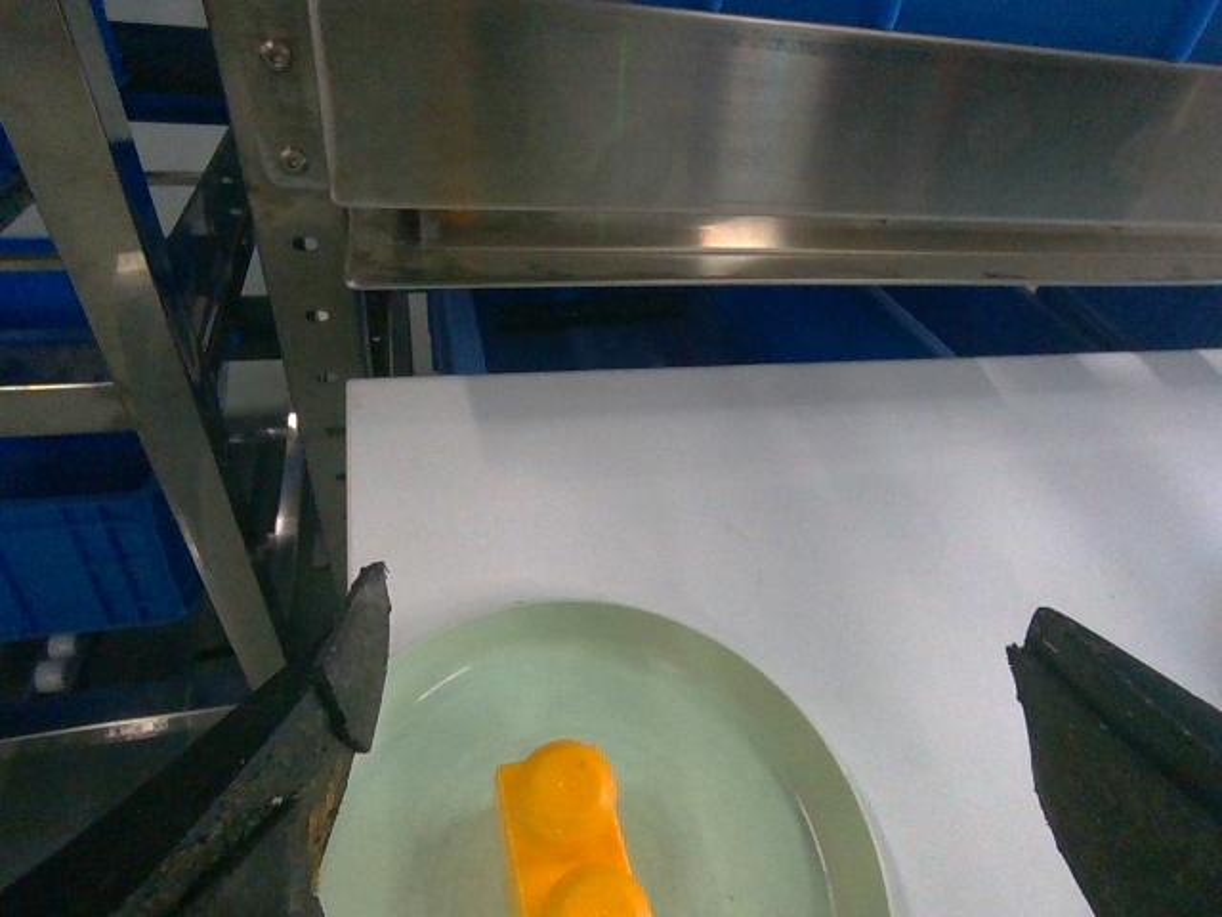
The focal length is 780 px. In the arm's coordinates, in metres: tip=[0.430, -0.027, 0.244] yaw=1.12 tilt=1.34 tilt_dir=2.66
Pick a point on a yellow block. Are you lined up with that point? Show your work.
Yellow block: pixel (568, 841)
Where the gripper would land if it went straight down: below the image
Error right in the image ~ -0.010 m
Error up in the image ~ 0.019 m
Image right, in the arm's axes = (cos(yaw), sin(yaw)) = (cos(1.12), sin(1.12)) = (0.436, 0.900)
Image up, in the arm's axes = (-sin(yaw), cos(yaw)) = (-0.900, 0.436)
Move = error right * image right + error up * image up = -0.010 * (0.436, 0.900) + 0.019 * (-0.900, 0.436) = (-0.021, -0.001) m
Goal = tip + move = (0.430, -0.027) + (-0.021, -0.001) = (0.409, -0.028) m
Distance to move = sqrt((-0.021)**2 + (-0.001)**2) = 0.021 m
Lined up (within 0.02 m)? 0.021 >= 0.02, so no
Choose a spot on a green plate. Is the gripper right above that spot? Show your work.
Green plate: pixel (764, 767)
Where the gripper would land if it went straight down: below the image
Error right in the image ~ 0.057 m
Error up in the image ~ 0.063 m
Image right, in the arm's axes = (cos(yaw), sin(yaw)) = (cos(1.12), sin(1.12)) = (0.436, 0.900)
Image up, in the arm's axes = (-sin(yaw), cos(yaw)) = (-0.900, 0.436)
Move = error right * image right + error up * image up = 0.057 * (0.436, 0.900) + 0.063 * (-0.900, 0.436) = (-0.032, 0.079) m
Goal = tip + move = (0.430, -0.027) + (-0.032, 0.079) = (0.398, 0.052) m
Distance to move = sqrt((-0.032)**2 + 0.079**2) = 0.085 m
Lined up (within 0.02 m)? 0.085 >= 0.02, so no
